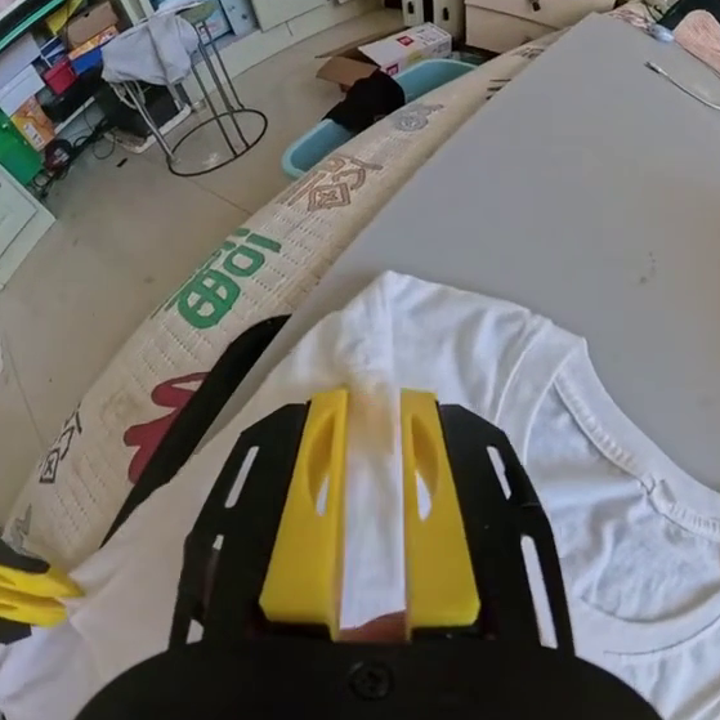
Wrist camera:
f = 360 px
Q: Which one's further back, the spot at pixel <560, 420> or the spot at pixel <240, 189>?
A: spot at pixel <240, 189>
Q: Which one's further back, the spot at pixel <85, 429> or the spot at pixel <151, 228>?
A: spot at pixel <151, 228>
Q: Which one's further back, the spot at pixel <488, 500> or the spot at pixel <621, 200>?
A: spot at pixel <621, 200>
Q: What's the depth to the spot at pixel <550, 236>? Measure in cm. Digits only.
A: 24
Q: Distance of the spot at pixel <151, 228> relative to the spot at pixel <85, 429>? Measure in cm. Digits only.
A: 114
Q: From the spot at pixel <621, 200>, how far is the spot at pixel <488, 500>? Measure in cm. Digits only.
A: 32
